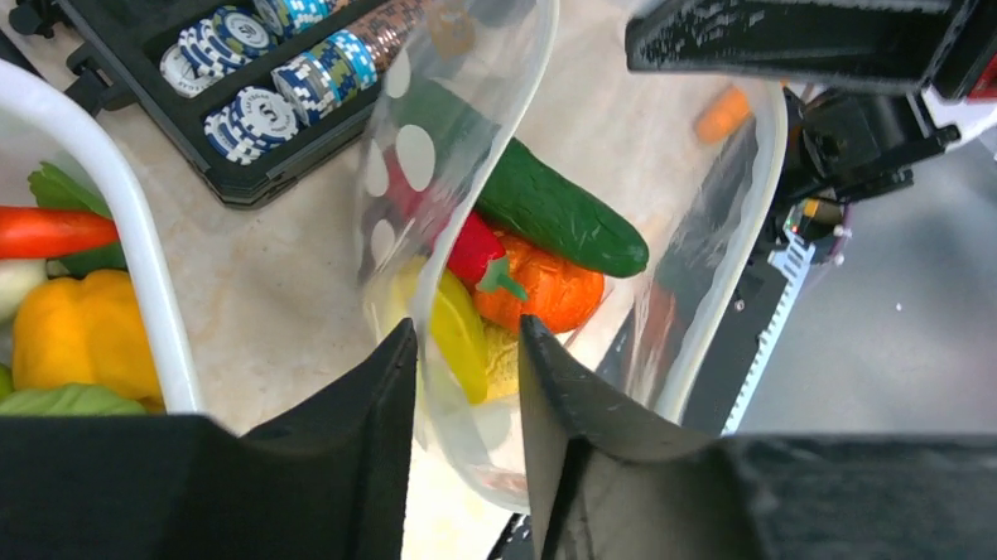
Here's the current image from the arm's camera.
<question>Would a small rightward step of the gripper, as seen by the wrist camera, shrink its side-to-side gap to the red pepper at (x=25, y=232)?
1. no 2. yes</question>
<answer>1</answer>
<question>To grab the yellow pepper at (x=81, y=344), should the operator jog the gripper to the right or left, as seen in the camera image?
1. left 2. right</question>
<answer>1</answer>
<question>If you ran np.flipud on the photo, which side would the yellow pepper at (x=81, y=344) appear on, right or left?
1. left 2. right</question>
<answer>1</answer>
<question>Suppose the photo fades out column by column, beginning on the left. Is the red pepper at (x=25, y=232) gone before the middle of the picture?
1. yes 2. no</question>
<answer>1</answer>
